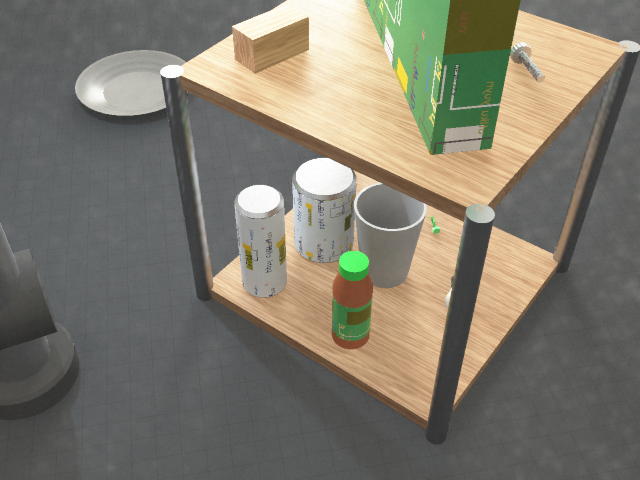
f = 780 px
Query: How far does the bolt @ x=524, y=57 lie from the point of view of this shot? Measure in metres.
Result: 0.713 m.
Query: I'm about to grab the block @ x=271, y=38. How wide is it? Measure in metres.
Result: 0.046 m.
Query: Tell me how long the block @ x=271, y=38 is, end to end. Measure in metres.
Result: 0.074 m.
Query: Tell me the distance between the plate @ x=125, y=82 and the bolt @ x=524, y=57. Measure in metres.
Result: 0.737 m.
